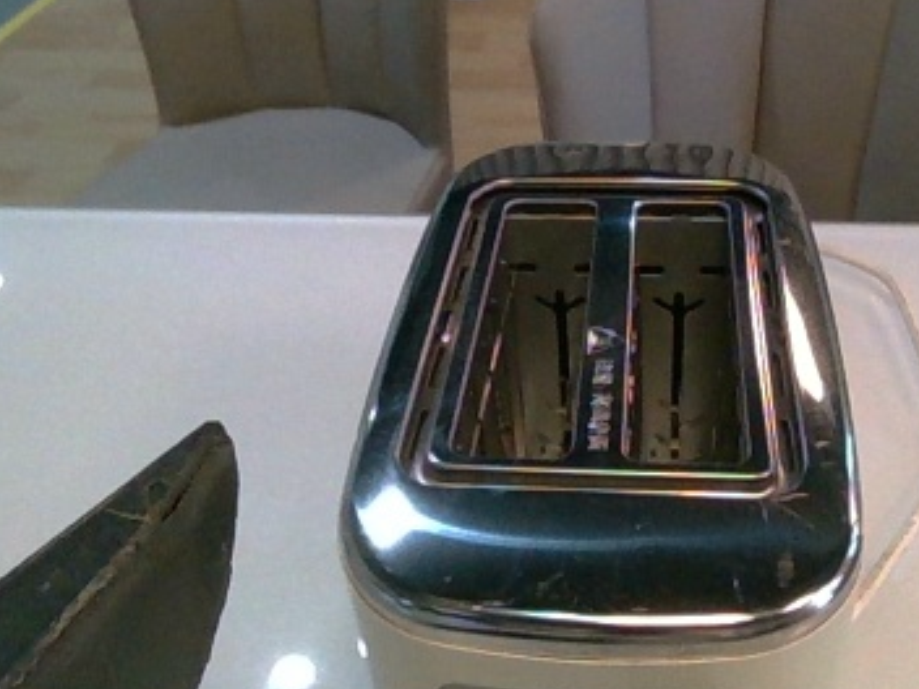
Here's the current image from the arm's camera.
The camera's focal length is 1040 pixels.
Prompt: In a straight line, how far is the toaster seen at <604, 562> from the fingertips? Tell me briefly.
Response: approx 19.2cm

